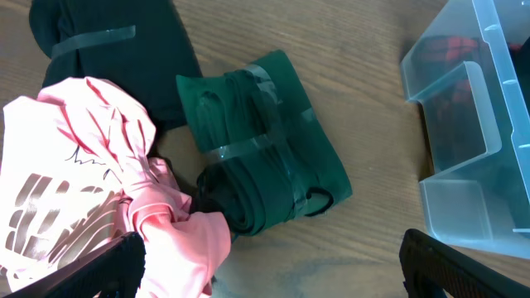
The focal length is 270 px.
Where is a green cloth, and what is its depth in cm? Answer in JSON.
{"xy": [252, 185], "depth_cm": 23.2}
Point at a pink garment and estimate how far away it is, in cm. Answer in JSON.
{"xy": [85, 190], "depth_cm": 22.1}
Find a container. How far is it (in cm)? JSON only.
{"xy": [460, 82], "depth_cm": 24.6}
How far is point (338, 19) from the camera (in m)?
0.37
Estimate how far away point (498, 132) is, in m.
0.20
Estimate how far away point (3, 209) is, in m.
0.21
